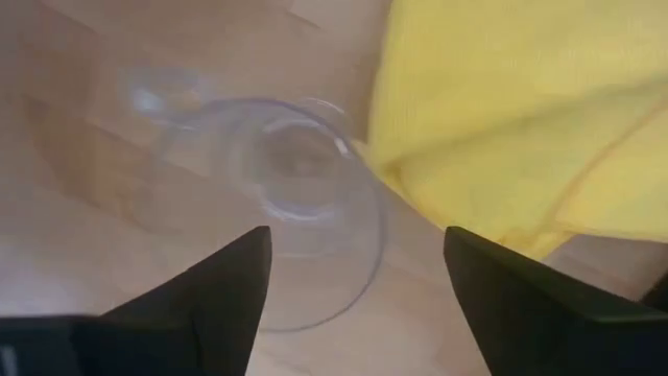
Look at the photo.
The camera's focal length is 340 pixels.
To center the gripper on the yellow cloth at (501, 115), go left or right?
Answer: Right.
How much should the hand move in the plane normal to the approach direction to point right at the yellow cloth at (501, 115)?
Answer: Right: 6.5 cm, up: 3.3 cm.
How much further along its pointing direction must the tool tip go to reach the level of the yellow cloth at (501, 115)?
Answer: 5.7 cm.
